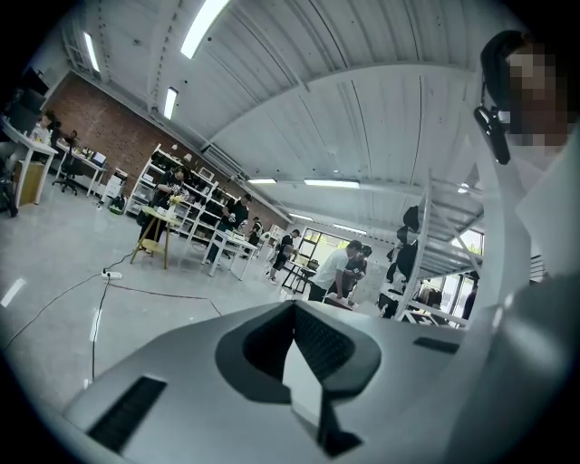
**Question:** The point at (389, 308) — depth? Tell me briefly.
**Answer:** 2.2 ft, roughly.

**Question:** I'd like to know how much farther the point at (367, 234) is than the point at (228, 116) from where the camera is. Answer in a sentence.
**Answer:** Depth difference is 7.7 ft.

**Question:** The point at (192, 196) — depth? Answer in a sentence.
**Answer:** It's about 11.5 ft away.

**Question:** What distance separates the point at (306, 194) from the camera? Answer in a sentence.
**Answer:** That's 14.3 ft.

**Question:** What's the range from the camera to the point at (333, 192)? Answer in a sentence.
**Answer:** The point at (333, 192) sits about 11.8 ft away.

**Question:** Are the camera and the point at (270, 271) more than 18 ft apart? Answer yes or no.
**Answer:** no

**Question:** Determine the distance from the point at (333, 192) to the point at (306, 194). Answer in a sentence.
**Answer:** The distance is about 3.3 ft.

